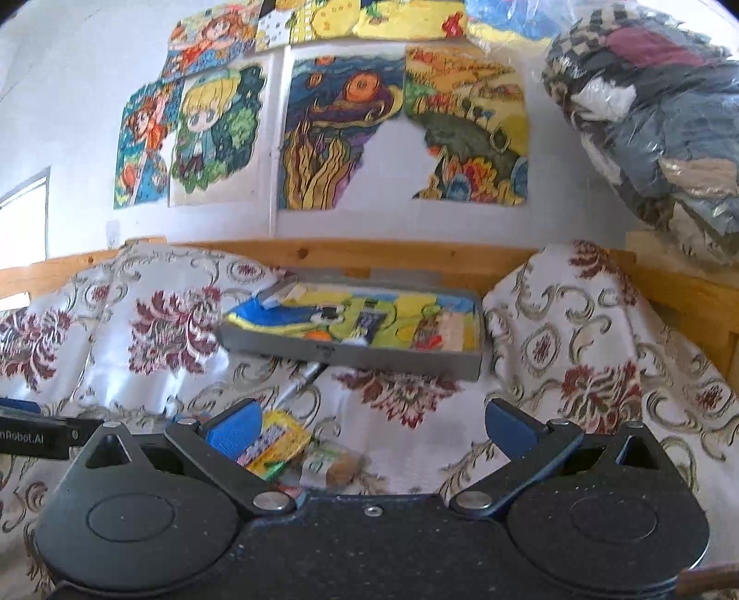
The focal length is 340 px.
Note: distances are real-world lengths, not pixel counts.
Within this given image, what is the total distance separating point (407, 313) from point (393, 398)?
24.1 centimetres

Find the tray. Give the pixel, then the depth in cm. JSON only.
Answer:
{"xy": [350, 356], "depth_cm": 41.3}

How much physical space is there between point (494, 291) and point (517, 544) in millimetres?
553

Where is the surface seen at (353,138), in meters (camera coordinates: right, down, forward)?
(-0.044, -0.383, 0.664)

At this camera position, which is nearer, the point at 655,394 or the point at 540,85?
the point at 655,394

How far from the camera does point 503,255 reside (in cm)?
61.2

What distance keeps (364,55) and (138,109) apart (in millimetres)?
676

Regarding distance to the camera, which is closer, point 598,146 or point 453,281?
point 598,146

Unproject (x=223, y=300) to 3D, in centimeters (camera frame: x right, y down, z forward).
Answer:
(-24.0, -2.8, 51.6)

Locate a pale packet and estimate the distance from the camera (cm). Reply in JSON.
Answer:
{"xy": [332, 464], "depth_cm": 28.6}

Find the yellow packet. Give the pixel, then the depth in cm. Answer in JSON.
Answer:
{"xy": [276, 443], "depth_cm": 30.0}

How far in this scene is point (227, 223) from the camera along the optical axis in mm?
739

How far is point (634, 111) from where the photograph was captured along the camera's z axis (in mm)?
312

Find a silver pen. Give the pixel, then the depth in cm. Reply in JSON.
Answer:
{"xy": [302, 381], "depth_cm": 40.9}

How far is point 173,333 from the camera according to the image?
441 mm

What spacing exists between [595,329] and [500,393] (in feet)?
0.433

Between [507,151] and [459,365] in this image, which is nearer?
[459,365]

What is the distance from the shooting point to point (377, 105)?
640 mm

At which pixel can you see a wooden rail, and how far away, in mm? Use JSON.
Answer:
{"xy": [392, 259], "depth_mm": 647}

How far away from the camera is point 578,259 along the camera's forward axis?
44.8cm

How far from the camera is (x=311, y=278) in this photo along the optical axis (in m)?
0.674

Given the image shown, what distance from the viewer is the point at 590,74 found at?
0.336m
